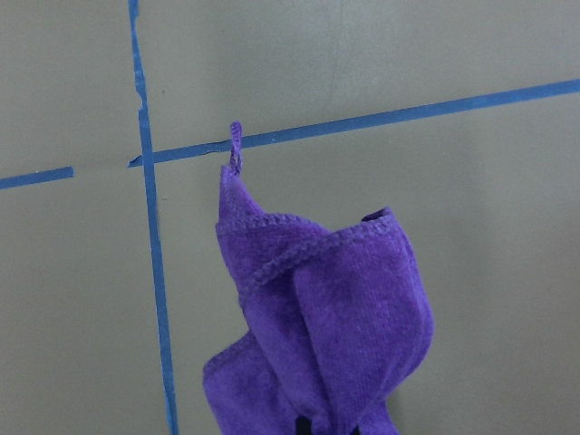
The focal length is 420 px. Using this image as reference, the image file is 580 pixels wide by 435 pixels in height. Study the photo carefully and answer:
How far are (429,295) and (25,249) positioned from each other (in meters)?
0.36

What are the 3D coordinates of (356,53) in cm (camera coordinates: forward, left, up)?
(35.0, -5.5, 13.6)

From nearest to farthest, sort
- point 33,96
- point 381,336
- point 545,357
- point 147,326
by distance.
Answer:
point 381,336
point 545,357
point 147,326
point 33,96

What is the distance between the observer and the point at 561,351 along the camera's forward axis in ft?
1.03

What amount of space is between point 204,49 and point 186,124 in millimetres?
68

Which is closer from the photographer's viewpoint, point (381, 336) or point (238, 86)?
point (381, 336)

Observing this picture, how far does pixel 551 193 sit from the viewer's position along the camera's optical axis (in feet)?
1.05

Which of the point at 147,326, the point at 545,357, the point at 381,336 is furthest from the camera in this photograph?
the point at 147,326

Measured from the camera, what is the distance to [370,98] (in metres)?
0.35

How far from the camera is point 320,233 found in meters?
0.16

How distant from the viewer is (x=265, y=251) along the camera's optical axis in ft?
0.53

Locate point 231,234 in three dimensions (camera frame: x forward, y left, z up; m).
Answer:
(0.166, 0.024, -0.007)

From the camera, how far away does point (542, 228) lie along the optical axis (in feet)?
1.05

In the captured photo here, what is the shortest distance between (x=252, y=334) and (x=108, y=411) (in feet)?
0.90

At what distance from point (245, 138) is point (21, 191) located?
0.22m

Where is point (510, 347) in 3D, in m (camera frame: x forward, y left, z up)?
(0.319, -0.168, -0.100)

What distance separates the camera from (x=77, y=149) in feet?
1.25

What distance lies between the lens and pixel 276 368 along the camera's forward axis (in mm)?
156

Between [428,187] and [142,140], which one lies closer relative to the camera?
[428,187]

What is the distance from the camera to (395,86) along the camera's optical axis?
13.52 inches

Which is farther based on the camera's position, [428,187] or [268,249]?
[428,187]

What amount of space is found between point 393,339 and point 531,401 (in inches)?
9.47

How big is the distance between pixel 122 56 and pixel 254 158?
6.15 inches
